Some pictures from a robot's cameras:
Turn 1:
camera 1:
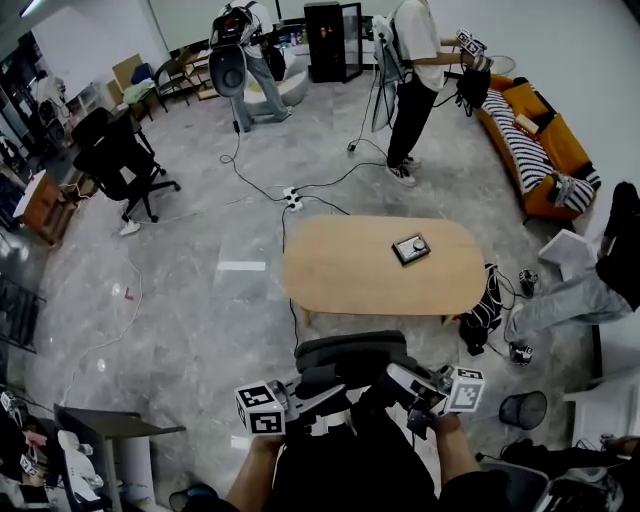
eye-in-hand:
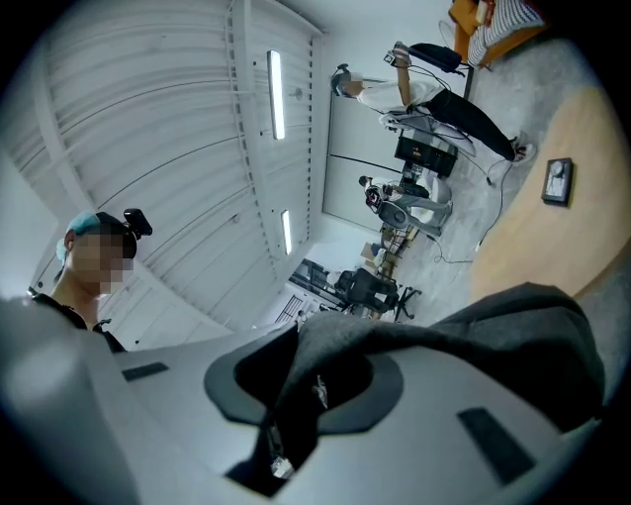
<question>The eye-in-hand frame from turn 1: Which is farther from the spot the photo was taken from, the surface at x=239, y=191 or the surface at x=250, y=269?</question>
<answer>the surface at x=250, y=269</answer>
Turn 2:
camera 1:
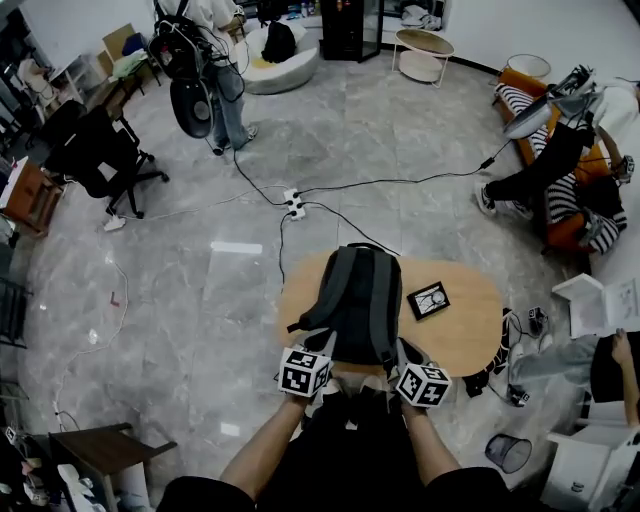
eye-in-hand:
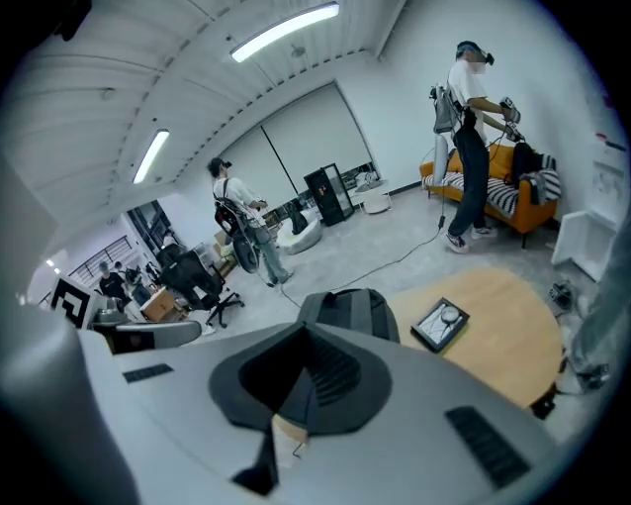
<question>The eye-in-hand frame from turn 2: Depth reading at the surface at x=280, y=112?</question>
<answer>7.4 feet</answer>
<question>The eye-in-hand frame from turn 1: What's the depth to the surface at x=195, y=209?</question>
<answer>4.7 feet</answer>
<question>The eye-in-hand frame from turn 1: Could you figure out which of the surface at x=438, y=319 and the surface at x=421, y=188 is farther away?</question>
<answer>the surface at x=421, y=188</answer>
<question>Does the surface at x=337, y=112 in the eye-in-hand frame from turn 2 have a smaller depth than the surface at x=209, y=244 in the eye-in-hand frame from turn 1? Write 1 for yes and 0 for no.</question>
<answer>0</answer>
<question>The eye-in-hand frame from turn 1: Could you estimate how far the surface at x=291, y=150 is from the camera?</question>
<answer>8.2 feet</answer>
